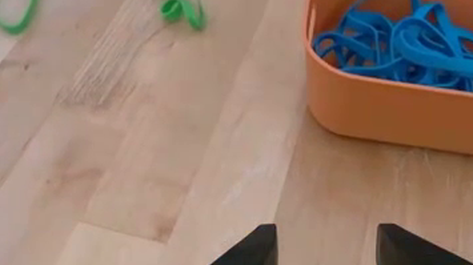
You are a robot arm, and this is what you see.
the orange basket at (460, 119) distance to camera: 21 cm
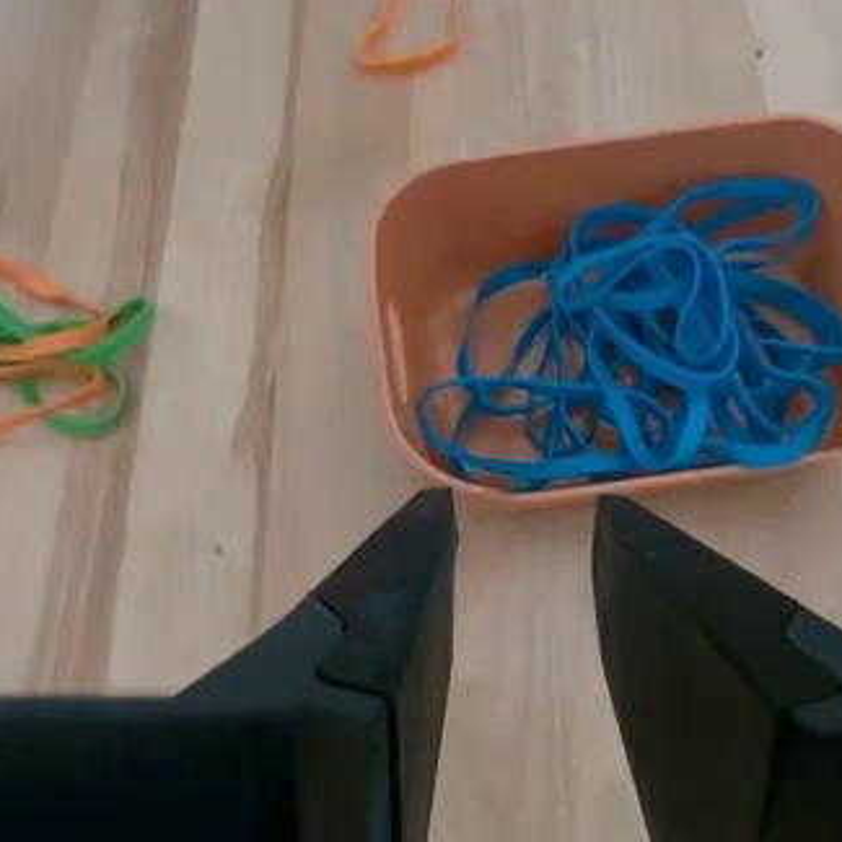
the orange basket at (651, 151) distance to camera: 26 cm
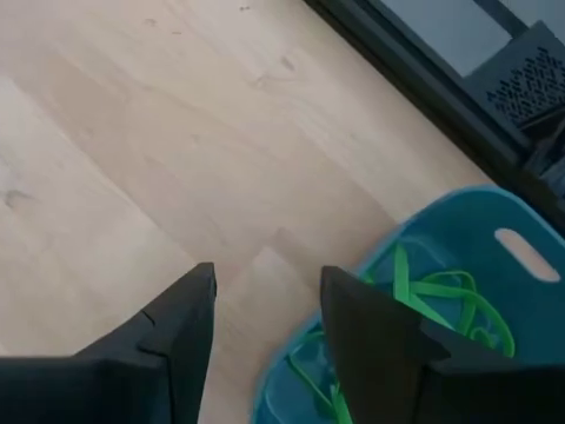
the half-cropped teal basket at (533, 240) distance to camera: 17 cm
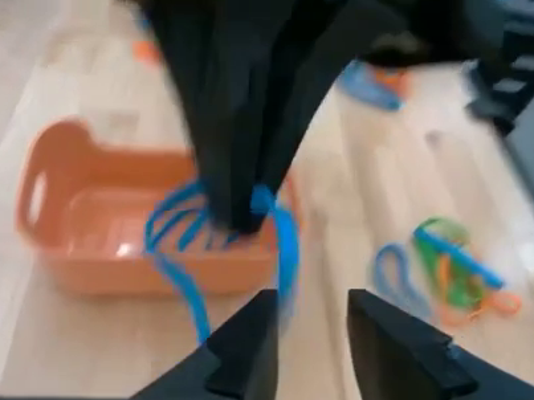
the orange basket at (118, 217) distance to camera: 29 cm
